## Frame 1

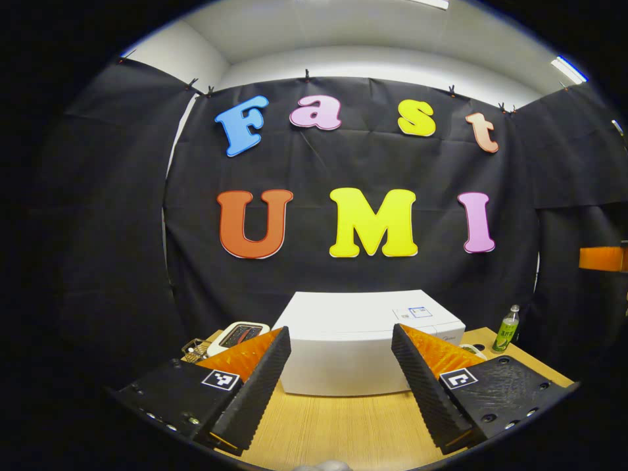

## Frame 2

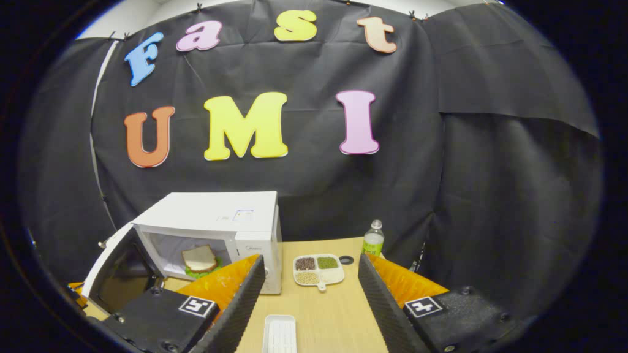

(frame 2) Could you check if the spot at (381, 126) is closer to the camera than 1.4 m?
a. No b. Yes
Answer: b
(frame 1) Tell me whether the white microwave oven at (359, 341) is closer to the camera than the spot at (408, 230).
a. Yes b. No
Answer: a
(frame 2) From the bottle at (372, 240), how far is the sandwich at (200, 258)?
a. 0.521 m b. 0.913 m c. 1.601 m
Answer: a
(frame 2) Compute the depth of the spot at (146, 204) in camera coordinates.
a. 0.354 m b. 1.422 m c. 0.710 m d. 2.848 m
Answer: c
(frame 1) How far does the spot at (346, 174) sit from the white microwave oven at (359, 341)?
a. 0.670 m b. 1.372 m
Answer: a
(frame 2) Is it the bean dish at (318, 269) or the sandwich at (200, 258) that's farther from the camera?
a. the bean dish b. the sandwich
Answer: a
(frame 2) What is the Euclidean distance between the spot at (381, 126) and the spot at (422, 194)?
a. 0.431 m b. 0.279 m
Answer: a
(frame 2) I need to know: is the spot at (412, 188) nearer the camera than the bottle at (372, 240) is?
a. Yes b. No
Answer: b
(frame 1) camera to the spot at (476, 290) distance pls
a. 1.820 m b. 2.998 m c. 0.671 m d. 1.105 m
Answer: c
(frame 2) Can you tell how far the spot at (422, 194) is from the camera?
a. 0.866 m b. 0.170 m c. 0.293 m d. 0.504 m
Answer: a
